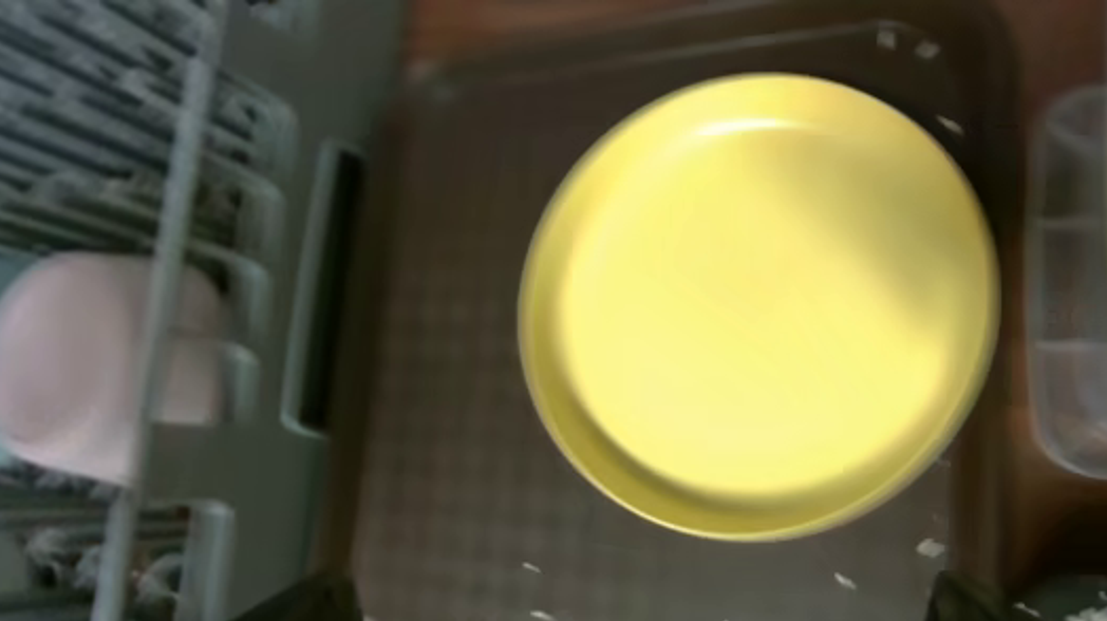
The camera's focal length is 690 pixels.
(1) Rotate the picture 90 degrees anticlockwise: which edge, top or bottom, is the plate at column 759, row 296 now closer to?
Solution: top
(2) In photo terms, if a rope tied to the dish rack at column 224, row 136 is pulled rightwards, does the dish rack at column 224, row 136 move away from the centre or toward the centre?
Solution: toward the centre
